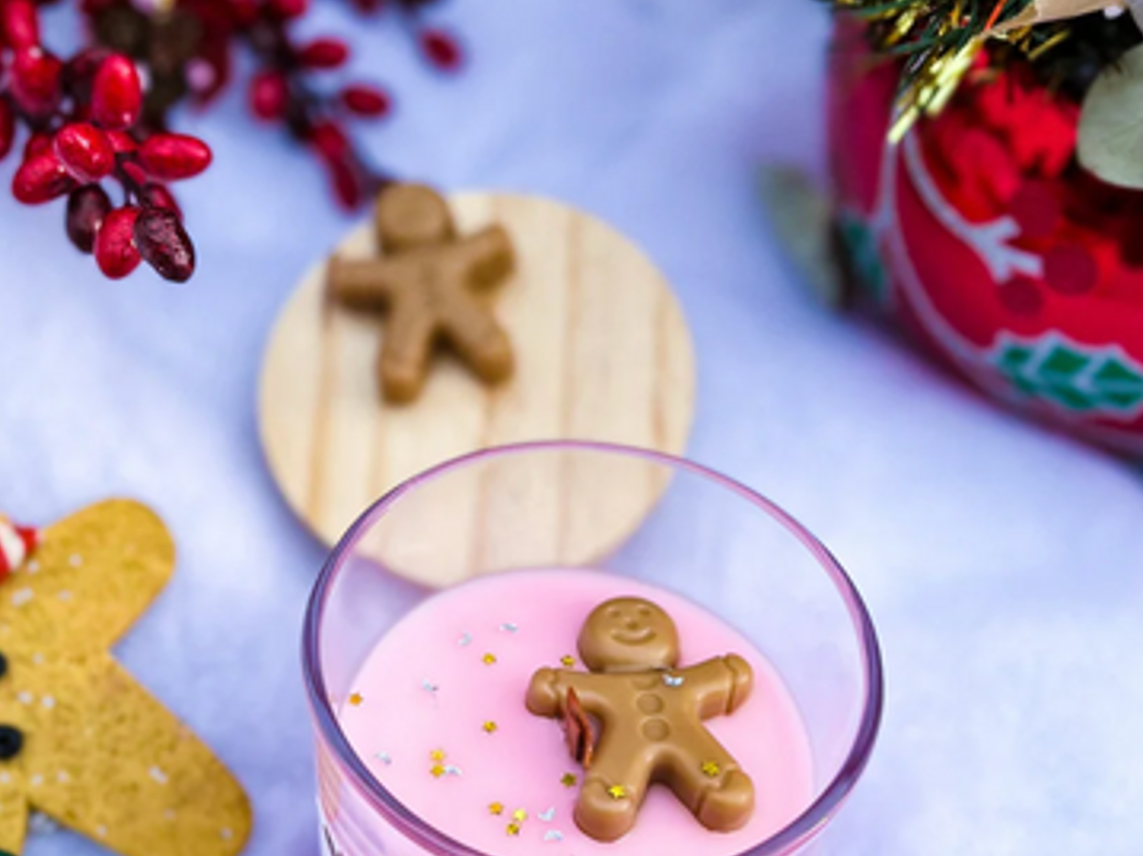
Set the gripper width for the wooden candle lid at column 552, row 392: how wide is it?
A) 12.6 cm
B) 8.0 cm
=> B
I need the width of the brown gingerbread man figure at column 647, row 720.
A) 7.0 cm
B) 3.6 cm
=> B
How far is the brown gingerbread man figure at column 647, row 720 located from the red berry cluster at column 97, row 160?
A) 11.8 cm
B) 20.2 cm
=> A
